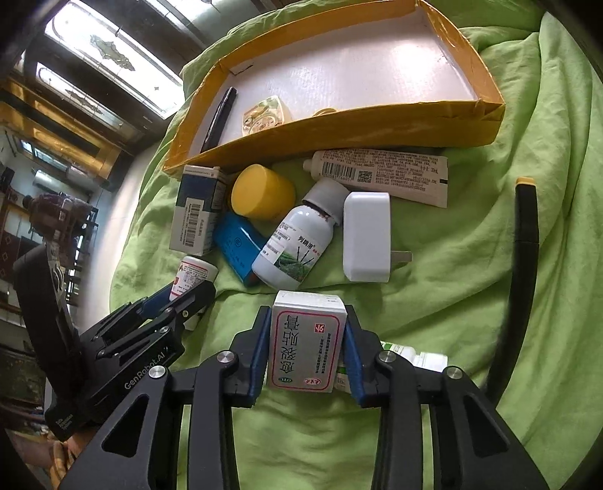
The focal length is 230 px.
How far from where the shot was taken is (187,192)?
17.5 cm

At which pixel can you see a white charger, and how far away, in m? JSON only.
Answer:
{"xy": [366, 234], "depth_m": 0.116}

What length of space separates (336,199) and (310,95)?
0.438 ft

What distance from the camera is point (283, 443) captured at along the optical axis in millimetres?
118

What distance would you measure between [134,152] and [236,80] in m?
2.569

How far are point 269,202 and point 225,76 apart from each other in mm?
287

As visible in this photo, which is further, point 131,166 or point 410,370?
point 131,166

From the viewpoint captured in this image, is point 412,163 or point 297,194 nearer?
point 412,163

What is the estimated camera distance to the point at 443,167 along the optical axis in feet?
0.416

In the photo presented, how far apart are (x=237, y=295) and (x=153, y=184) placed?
0.750ft

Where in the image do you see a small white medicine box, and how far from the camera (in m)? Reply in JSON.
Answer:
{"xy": [305, 347], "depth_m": 0.098}

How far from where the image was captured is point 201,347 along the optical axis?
0.558 feet

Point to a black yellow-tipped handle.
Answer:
(526, 226)

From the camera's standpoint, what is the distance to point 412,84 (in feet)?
0.470

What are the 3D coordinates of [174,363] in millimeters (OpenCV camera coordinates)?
(-120, 102, 175)

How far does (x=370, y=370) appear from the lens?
2.81 inches

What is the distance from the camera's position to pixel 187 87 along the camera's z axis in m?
0.320

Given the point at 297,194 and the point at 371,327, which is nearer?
the point at 371,327

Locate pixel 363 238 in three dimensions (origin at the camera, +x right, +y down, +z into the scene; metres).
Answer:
(0.031, -0.009, 0.117)

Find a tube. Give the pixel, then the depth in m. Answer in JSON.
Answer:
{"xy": [381, 172], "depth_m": 0.142}

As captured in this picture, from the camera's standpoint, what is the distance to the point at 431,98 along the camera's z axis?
0.440ft
